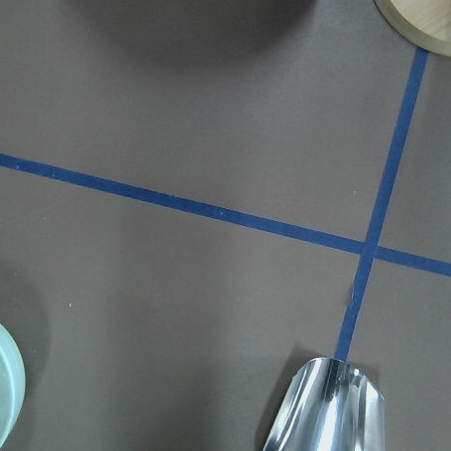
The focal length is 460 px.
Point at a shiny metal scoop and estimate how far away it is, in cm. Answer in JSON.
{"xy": [326, 432], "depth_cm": 34.1}
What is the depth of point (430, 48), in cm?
34.6
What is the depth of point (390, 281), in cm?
35.6
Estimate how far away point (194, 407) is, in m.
0.369
